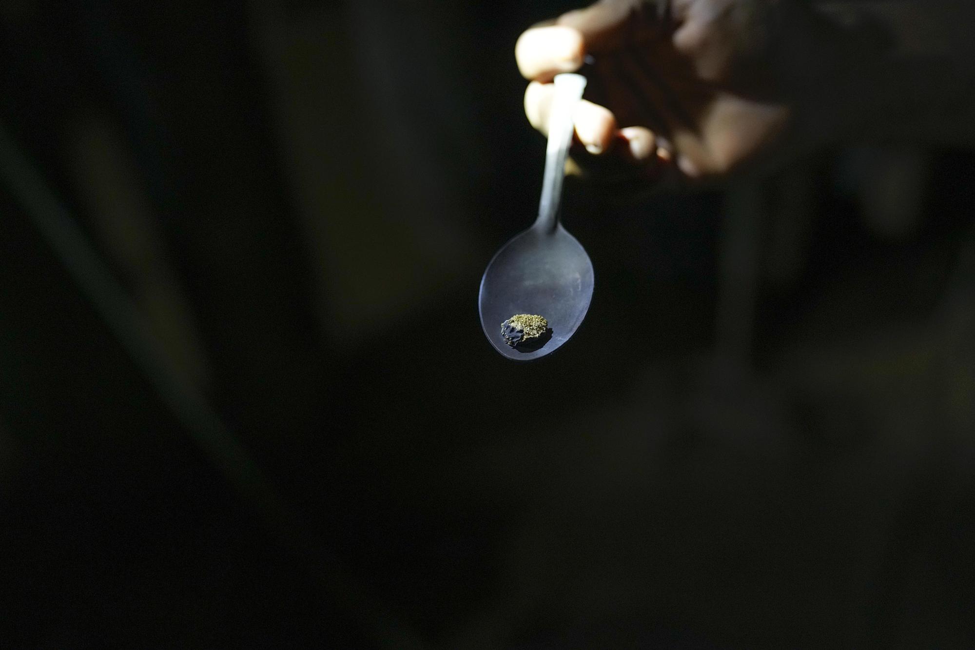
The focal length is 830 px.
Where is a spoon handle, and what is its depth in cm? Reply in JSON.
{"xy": [558, 147], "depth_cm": 27.8}
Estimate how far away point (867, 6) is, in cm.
35.2
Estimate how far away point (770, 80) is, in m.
0.322
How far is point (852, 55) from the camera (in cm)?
35.0
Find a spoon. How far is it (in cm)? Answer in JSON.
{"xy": [542, 253], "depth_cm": 29.5}
